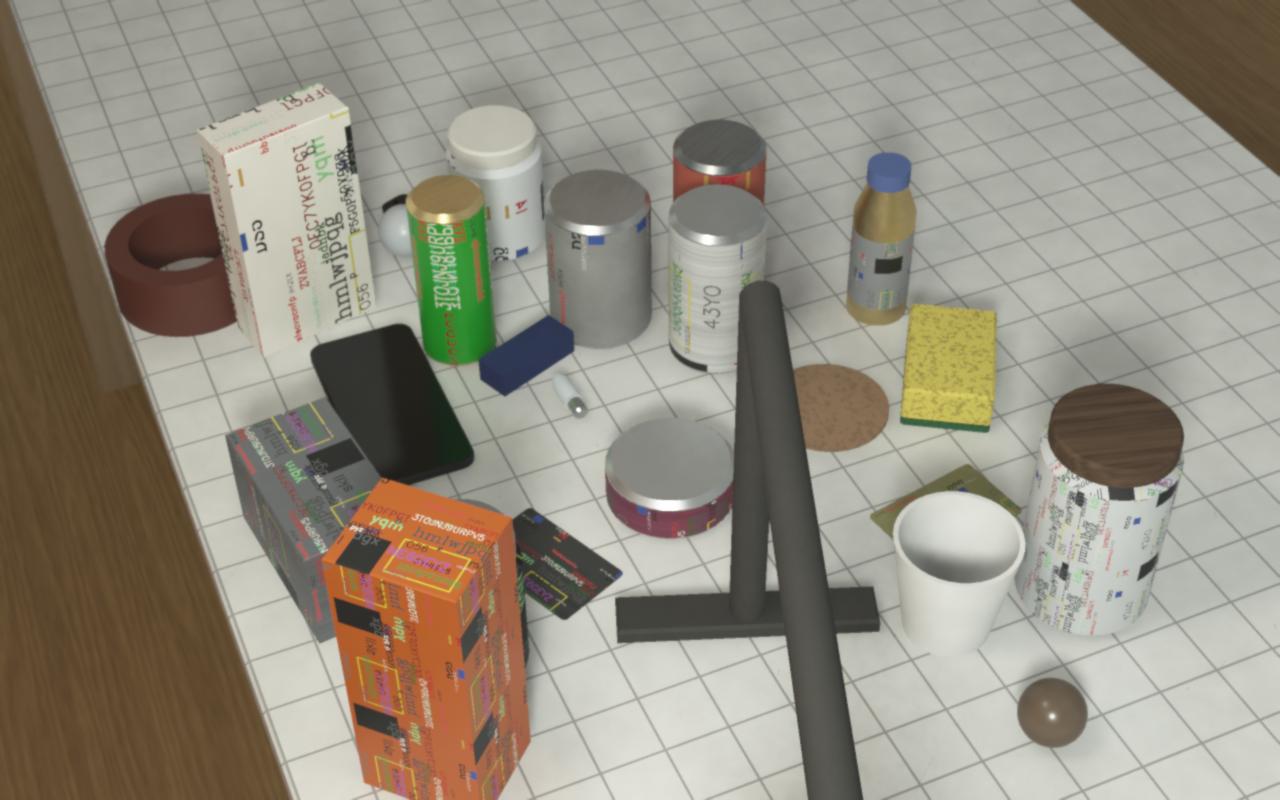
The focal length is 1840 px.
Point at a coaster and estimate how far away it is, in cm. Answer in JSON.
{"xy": [839, 407], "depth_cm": 126.4}
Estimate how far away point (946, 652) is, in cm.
110.2
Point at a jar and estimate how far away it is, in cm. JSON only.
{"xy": [1099, 508], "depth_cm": 103.8}
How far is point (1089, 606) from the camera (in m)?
1.092
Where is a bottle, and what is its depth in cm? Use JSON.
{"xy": [882, 242], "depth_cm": 128.2}
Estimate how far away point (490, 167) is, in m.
1.330
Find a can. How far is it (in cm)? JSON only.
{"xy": [712, 272], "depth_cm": 123.0}
